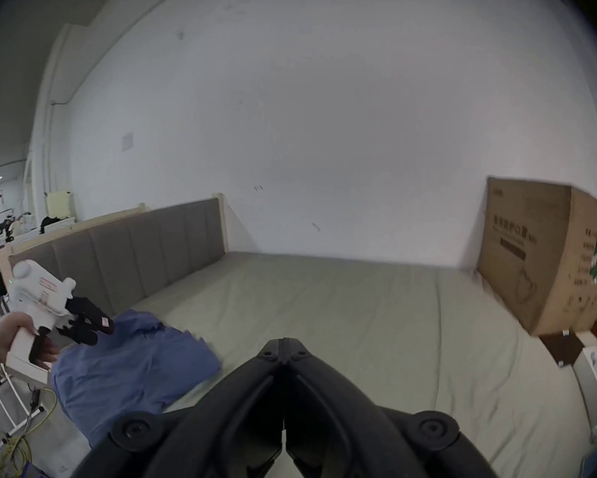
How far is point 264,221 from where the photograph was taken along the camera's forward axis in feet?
4.072

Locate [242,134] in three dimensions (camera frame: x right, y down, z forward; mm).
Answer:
(-317, -618, 1145)

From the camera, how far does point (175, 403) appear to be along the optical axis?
309mm

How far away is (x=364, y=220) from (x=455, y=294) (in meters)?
0.561

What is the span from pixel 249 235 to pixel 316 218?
0.437 meters

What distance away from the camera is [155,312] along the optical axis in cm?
64.1

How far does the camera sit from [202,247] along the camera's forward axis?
3.616ft

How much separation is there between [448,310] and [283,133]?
1106mm

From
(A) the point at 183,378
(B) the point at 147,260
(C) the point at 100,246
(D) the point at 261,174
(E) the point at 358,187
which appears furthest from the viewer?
(D) the point at 261,174

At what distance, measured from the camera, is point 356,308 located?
0.670m

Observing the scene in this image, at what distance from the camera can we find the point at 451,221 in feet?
3.019

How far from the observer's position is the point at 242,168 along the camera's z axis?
1.201m

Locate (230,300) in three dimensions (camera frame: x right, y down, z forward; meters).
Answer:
(-0.248, 0.223, 0.740)

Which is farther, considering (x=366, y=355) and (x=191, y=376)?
(x=366, y=355)

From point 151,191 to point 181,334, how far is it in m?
1.474

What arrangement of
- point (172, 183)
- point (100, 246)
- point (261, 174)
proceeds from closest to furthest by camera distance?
point (100, 246), point (261, 174), point (172, 183)

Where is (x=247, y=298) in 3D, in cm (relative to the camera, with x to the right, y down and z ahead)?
(-18.7, 21.9, 75.0)

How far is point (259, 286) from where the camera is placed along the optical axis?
844 millimetres

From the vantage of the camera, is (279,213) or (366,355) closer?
(366,355)

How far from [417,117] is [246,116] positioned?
92.4cm

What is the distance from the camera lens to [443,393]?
12.27 inches

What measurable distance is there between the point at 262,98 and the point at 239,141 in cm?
29.1

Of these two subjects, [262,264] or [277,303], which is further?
[262,264]
